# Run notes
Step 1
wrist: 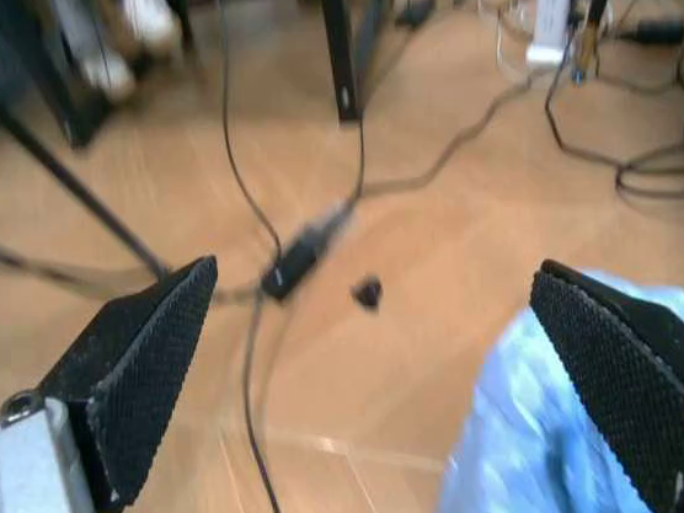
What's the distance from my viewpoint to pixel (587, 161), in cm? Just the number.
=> 74.8
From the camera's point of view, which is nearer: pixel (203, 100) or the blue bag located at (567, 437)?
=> blue bag located at (567, 437)
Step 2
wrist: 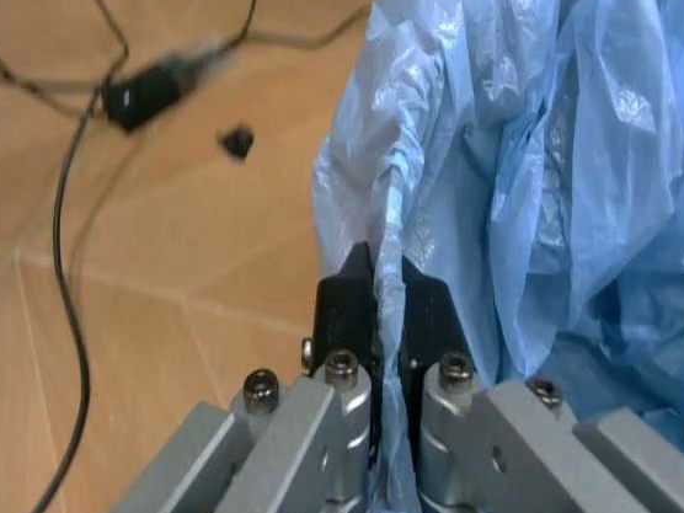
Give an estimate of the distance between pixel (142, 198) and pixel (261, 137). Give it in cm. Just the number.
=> 17.5
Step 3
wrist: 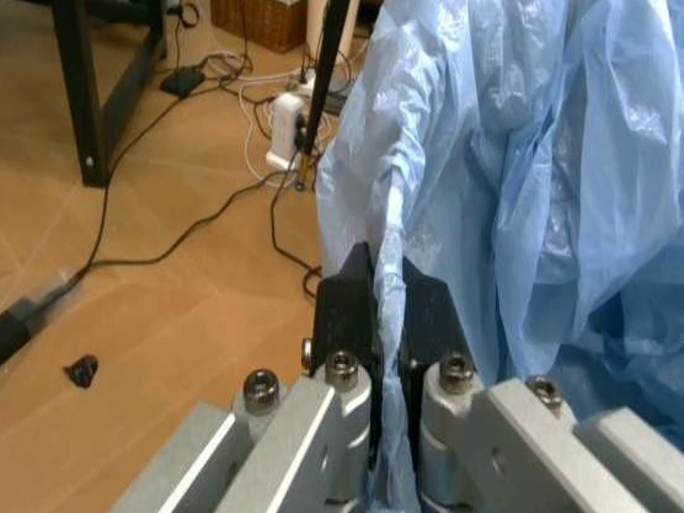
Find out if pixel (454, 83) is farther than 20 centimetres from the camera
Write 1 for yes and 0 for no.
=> 0
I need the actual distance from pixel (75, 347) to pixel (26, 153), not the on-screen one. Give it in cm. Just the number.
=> 56.8
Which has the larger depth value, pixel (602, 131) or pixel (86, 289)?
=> pixel (86, 289)
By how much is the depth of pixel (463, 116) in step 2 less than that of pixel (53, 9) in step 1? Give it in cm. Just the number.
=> 99.0
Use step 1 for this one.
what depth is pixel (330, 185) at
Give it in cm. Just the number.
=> 86.8
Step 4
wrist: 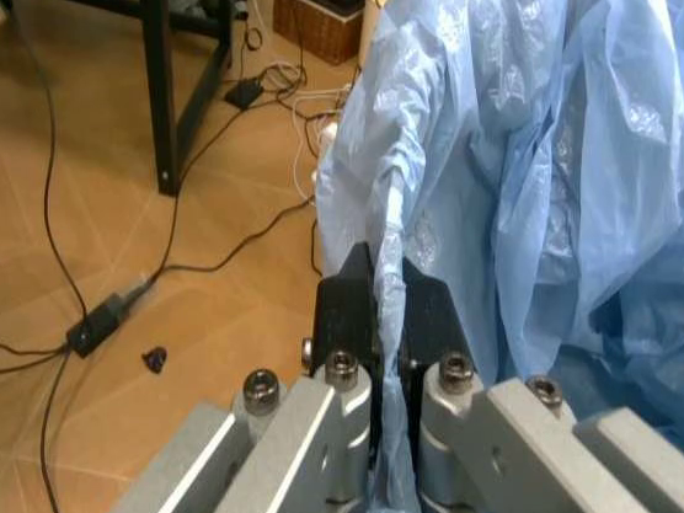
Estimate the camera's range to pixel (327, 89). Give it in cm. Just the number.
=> 181.7
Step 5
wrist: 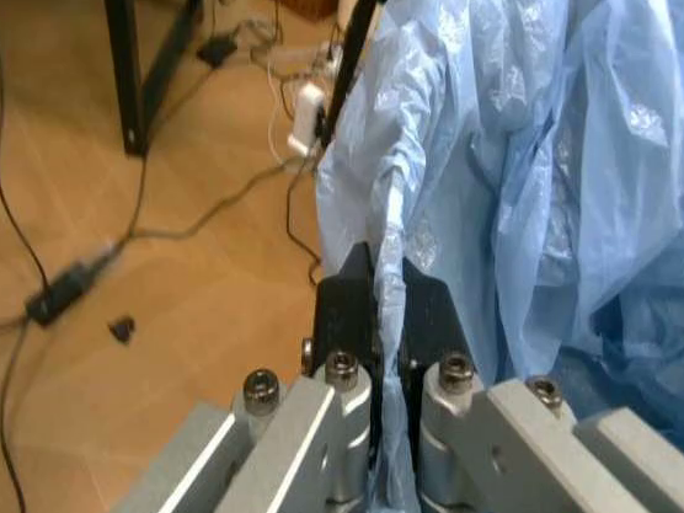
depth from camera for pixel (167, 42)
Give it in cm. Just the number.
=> 137.6
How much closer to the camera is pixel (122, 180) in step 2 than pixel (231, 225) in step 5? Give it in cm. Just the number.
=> 60.0
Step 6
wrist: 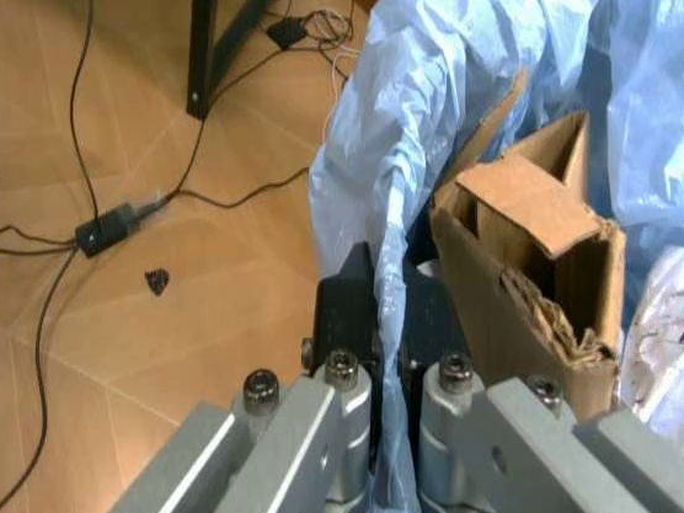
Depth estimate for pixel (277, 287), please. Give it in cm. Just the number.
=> 102.9
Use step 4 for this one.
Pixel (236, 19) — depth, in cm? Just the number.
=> 202.4
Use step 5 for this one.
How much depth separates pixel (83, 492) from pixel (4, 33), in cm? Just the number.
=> 60.9
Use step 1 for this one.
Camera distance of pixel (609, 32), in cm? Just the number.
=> 102.5
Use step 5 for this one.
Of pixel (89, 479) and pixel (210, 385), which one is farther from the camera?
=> pixel (210, 385)
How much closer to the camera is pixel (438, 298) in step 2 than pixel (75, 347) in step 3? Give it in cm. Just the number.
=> 62.7
